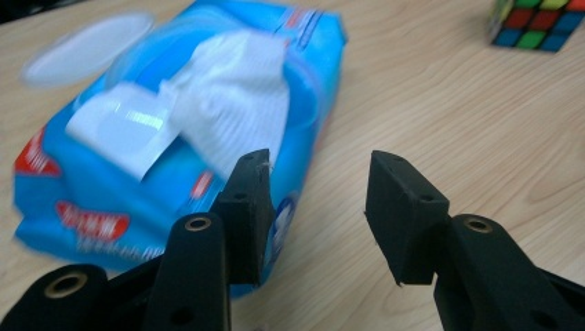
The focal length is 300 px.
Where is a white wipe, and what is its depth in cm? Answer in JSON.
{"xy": [228, 88], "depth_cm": 15.8}
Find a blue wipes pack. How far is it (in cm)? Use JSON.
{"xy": [104, 196], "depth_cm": 12.7}
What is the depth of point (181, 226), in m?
0.07
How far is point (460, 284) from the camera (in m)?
0.07
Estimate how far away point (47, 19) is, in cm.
35.8
